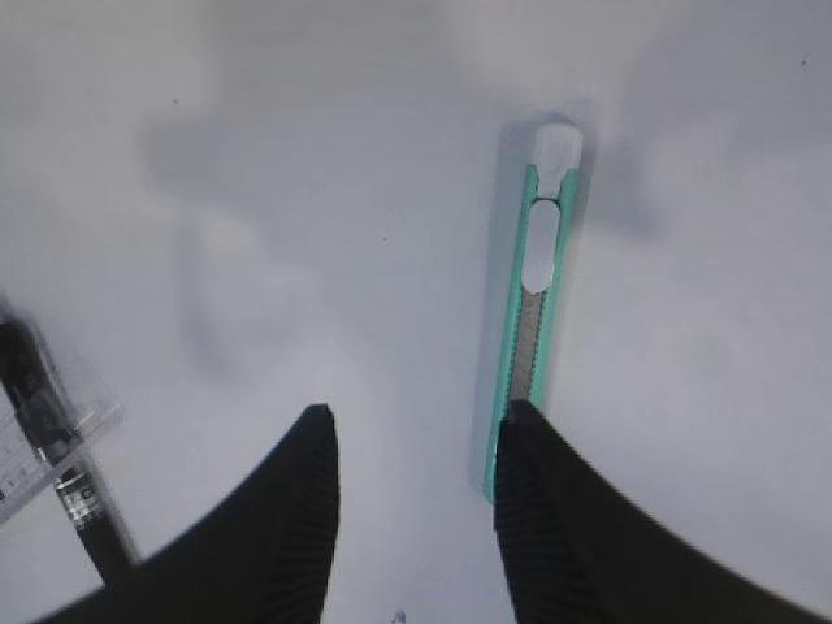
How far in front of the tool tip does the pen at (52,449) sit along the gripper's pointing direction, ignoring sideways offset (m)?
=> 0.102 m
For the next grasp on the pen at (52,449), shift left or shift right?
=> Left
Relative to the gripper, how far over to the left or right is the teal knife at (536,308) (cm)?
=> Right 4.0 cm
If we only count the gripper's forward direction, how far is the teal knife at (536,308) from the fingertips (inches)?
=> 3.0 in
